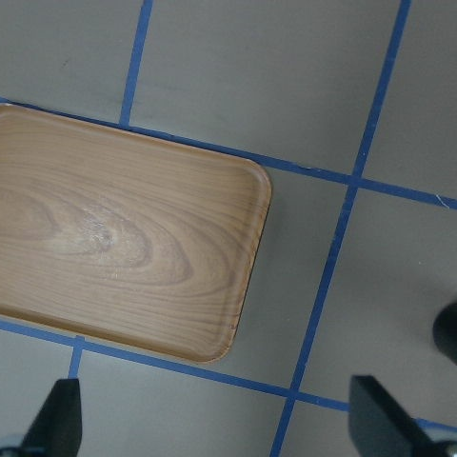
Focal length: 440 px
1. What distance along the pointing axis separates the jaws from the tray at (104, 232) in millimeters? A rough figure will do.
316 mm
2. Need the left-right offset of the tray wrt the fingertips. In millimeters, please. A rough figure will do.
94 mm left
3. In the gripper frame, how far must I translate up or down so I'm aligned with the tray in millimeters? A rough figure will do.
19 mm up
